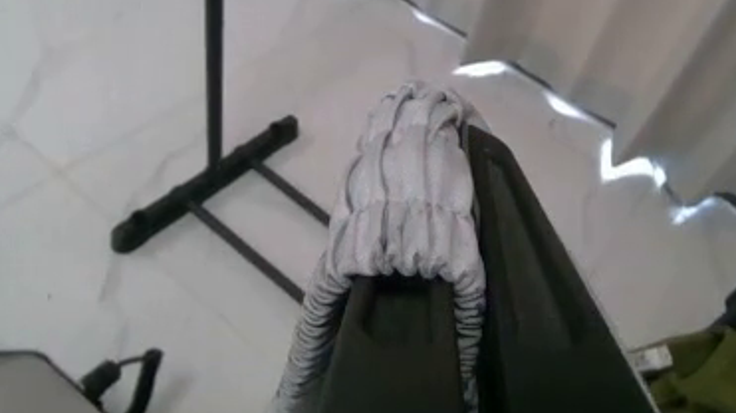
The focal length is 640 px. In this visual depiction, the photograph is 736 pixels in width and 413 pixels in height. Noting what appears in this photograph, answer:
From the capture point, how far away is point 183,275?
3.423 feet

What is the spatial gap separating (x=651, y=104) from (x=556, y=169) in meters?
0.227

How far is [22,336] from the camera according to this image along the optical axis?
36.97 inches

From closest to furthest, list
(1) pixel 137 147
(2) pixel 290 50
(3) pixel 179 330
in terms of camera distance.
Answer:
1. (3) pixel 179 330
2. (1) pixel 137 147
3. (2) pixel 290 50

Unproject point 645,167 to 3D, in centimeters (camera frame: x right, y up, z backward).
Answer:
(58.8, 8.2, -132.8)

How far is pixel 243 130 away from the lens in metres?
1.251

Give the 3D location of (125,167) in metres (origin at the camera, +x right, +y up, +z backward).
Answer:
(-0.428, 0.070, -1.149)

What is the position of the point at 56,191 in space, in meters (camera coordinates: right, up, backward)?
(-0.523, 0.026, -1.094)

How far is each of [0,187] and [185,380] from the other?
468 mm

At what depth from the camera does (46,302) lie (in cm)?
97.8

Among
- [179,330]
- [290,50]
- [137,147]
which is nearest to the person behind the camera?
[179,330]

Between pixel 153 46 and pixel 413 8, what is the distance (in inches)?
24.23

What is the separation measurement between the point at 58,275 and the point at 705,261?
1158 millimetres

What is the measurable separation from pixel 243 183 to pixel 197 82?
27.6 cm

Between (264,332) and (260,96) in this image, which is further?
(260,96)

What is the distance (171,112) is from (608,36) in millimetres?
883

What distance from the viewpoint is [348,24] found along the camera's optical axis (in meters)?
1.497

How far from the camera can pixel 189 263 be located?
1057 millimetres

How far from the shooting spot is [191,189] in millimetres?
1100

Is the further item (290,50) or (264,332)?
(290,50)

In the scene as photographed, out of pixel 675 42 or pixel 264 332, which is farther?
pixel 675 42

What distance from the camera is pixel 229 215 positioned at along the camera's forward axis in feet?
3.699

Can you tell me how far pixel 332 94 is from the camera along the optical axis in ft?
4.421
